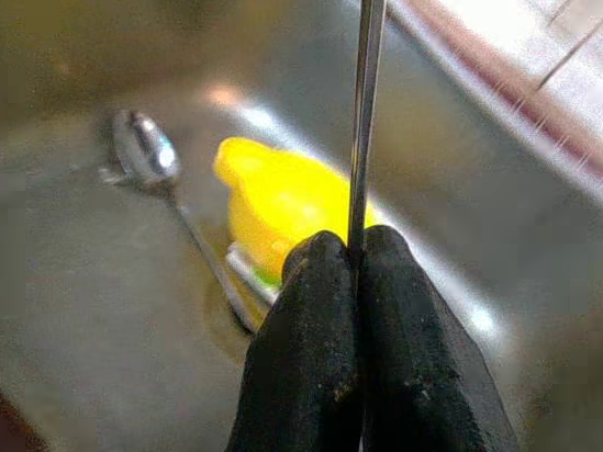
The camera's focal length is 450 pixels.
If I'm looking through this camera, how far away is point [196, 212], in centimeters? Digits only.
31.8
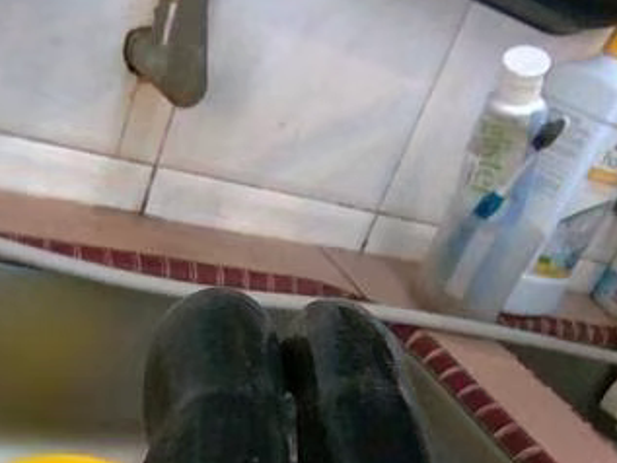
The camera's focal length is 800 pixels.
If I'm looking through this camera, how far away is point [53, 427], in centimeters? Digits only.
47.5
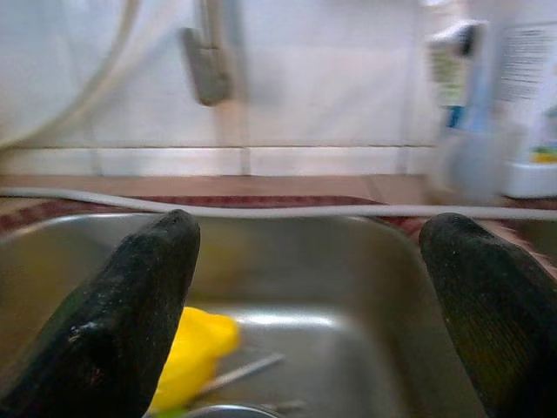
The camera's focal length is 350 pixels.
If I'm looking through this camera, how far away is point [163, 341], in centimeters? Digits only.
7.5
